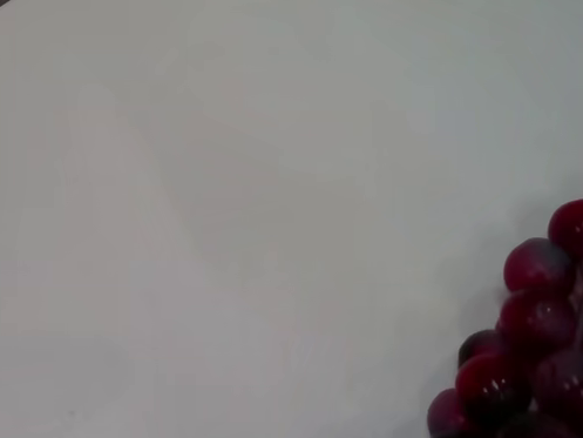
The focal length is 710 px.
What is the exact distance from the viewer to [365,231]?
0.23m

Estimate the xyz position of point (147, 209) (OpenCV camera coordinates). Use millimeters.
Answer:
(-51, -3, 251)

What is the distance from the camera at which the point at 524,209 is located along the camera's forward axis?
0.752 feet

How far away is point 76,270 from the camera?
0.801 feet

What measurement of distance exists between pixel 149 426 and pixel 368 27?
0.17 metres

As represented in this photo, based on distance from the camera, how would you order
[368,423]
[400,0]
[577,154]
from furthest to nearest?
1. [400,0]
2. [577,154]
3. [368,423]

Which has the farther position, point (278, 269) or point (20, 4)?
point (20, 4)

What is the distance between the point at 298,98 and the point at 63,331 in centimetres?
11.7

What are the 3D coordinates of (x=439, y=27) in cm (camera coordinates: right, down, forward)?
(5.5, -7.1, 27.1)

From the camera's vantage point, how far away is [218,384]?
0.22 m

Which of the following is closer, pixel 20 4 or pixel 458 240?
pixel 458 240

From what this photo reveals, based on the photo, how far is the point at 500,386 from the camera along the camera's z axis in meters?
0.17

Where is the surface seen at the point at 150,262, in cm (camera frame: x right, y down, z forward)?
(-4.8, 1.5, 24.2)

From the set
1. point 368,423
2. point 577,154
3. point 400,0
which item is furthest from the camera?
point 400,0

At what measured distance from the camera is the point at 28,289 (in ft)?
0.80

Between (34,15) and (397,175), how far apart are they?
0.553 ft

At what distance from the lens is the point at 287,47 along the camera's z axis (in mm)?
278

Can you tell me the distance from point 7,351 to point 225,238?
8.0 cm

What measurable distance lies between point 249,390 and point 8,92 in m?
0.16

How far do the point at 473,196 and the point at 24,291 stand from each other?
154 millimetres

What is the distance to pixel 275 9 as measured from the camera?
11.33 inches

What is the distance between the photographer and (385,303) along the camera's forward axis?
22.3 cm

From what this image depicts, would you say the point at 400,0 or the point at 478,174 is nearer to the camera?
the point at 478,174
